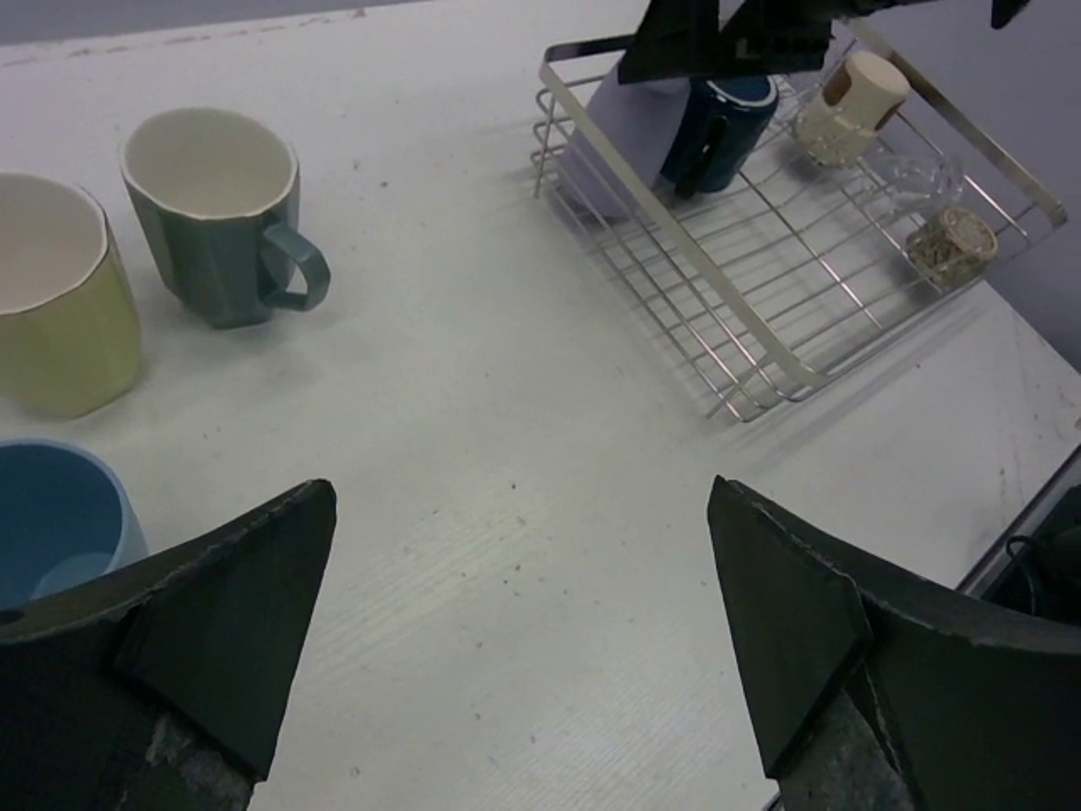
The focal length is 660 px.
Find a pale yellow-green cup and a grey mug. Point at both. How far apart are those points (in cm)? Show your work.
Pale yellow-green cup: pixel (70, 321), depth ≈ 29.0 cm
Grey mug: pixel (211, 178), depth ≈ 33.6 cm
Difference across the image ≈ 8.9 cm
Depth difference = 33.6 - 29.0 = 4.6 cm
Total distance = √(difference across the image² + depth difference²) = √(8.9² + 4.6²) = 10.0 cm
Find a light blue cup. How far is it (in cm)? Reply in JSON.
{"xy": [70, 524], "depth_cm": 30.3}
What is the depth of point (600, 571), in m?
0.41
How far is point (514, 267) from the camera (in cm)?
50.6
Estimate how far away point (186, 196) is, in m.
0.33
